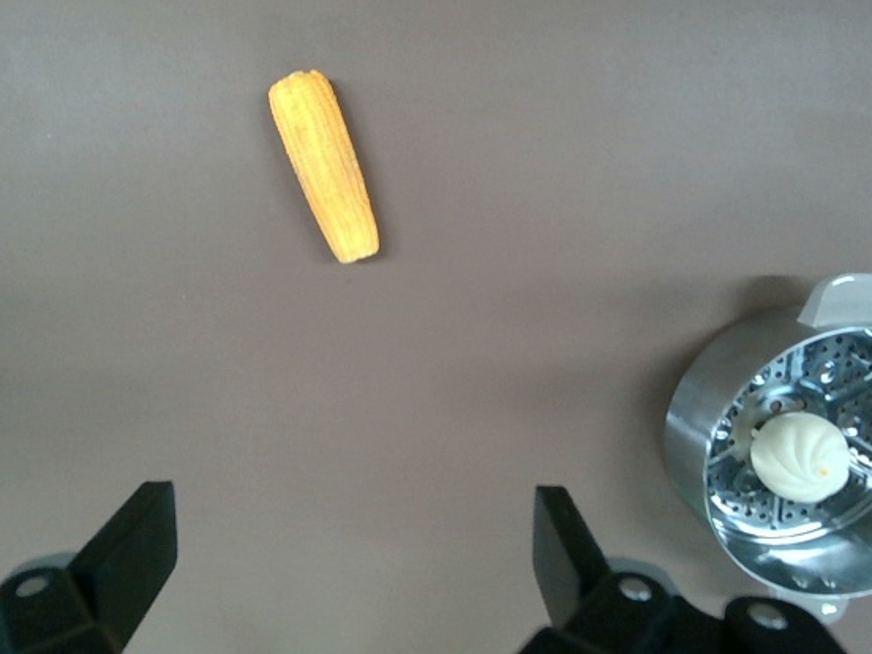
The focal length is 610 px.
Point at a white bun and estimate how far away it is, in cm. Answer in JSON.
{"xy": [798, 457], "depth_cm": 53.0}
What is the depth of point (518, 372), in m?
0.556
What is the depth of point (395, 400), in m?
0.560
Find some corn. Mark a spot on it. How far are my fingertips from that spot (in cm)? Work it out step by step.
Where the fingertips would meet: at (360, 499), depth: about 16.4 cm
Corn: at (324, 165), depth: about 47.3 cm
Forward = object depth - fingertip depth = 47.3 - 16.4 = 30.9 cm
Right of the fingertips: about -4.8 cm
Down from the fingertips: about -14.7 cm
Straight-line distance = sqrt(forward^2 + right^2 + down^2) = sqrt(30.9^2 + (-4.8)^2 + (-14.7)^2) = 34.6 cm
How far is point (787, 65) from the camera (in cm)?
50.6
